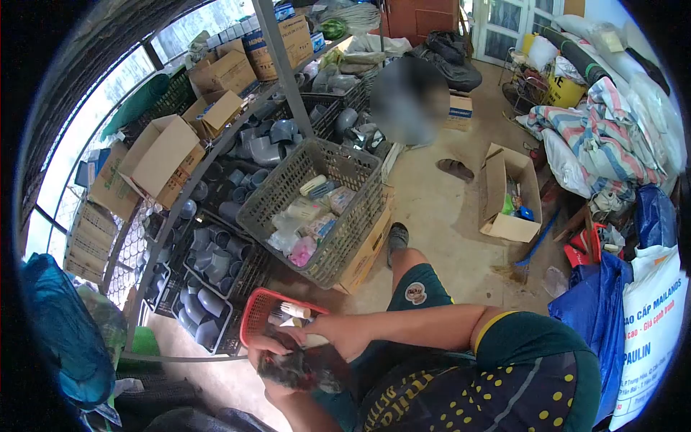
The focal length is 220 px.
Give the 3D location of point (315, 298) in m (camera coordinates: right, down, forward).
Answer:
(-0.235, 0.428, 1.172)

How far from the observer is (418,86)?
4.932ft

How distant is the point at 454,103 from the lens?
57.19 inches

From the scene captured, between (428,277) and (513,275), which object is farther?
(513,275)

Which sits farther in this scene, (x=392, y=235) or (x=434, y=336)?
(x=392, y=235)

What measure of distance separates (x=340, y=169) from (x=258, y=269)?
0.644 meters

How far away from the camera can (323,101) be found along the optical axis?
4.307 ft

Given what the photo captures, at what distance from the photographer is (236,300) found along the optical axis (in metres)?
0.915

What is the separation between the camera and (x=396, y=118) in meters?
1.455

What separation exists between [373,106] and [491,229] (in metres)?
1.145

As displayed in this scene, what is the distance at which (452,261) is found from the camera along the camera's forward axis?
3.711 feet

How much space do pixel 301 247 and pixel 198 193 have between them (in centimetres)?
85.6

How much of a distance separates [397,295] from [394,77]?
1.661 m

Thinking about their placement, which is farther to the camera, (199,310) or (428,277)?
(199,310)

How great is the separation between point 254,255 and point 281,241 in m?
0.253

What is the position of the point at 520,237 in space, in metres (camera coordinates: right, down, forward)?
(0.906, 0.085, 0.982)

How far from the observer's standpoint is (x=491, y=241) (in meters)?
1.102

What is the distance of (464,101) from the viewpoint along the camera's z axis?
1.414 metres

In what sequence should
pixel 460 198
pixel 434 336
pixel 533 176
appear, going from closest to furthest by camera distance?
pixel 434 336 < pixel 533 176 < pixel 460 198

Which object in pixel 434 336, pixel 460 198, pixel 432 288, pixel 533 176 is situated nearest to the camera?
pixel 434 336

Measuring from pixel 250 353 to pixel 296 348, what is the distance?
0.233ft

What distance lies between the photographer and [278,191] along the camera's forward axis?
82.9 cm

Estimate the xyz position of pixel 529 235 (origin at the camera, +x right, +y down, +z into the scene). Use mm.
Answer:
(945, 73, 947)
